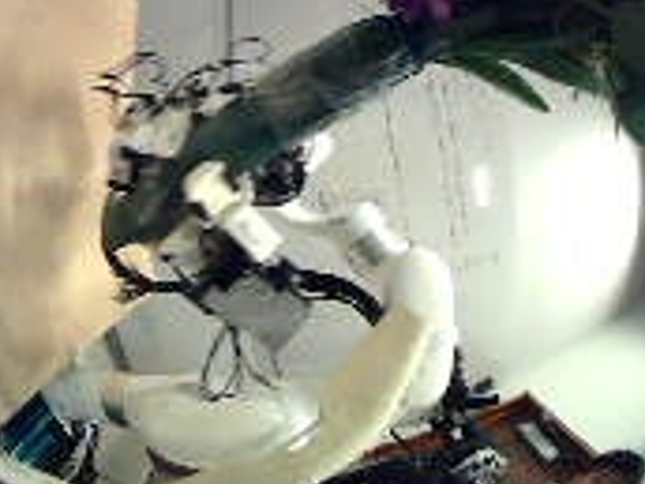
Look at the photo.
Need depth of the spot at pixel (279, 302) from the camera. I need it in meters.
0.19m
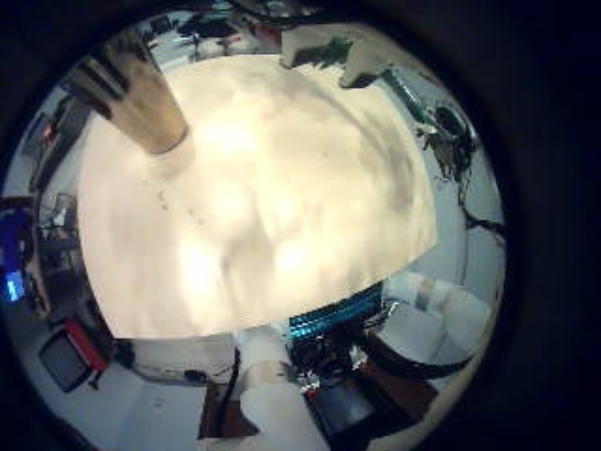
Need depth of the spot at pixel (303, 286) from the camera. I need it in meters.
0.26m
